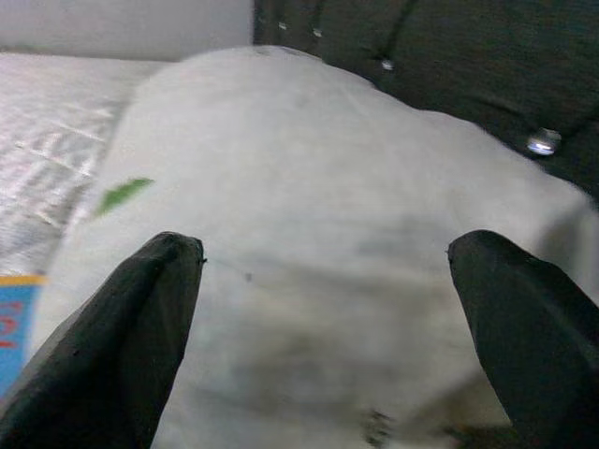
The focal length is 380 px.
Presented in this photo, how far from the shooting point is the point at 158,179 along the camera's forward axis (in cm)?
22.1

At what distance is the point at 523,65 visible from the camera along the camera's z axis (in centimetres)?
27.9

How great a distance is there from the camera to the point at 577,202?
19.9 centimetres

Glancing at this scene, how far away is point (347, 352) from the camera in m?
0.179

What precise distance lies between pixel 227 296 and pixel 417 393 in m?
0.103

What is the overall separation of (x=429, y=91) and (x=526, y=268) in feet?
1.145

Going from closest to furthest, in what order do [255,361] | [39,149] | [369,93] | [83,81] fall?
[255,361], [369,93], [39,149], [83,81]

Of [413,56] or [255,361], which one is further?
[413,56]

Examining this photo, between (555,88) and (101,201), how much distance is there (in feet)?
1.005

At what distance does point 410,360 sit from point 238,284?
0.089 meters

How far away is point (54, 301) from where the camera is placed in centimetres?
18.8

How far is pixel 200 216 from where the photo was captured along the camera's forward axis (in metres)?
0.194

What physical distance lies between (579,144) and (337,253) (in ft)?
0.612

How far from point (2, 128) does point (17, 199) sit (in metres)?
0.267

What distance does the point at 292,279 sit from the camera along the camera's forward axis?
0.179m

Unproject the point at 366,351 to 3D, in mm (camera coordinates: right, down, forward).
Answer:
(31, 62, 179)

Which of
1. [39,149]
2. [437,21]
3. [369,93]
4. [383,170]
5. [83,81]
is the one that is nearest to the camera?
[383,170]

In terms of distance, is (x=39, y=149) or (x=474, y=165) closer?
(x=474, y=165)

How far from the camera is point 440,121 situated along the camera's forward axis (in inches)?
10.44

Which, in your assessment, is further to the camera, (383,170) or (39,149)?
(39,149)

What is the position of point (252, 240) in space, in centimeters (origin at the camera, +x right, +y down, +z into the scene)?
(-2.4, 1.0, 18.6)

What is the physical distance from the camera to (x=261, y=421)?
185 mm

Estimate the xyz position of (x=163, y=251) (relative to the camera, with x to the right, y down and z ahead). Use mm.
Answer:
(-29, 6, 80)
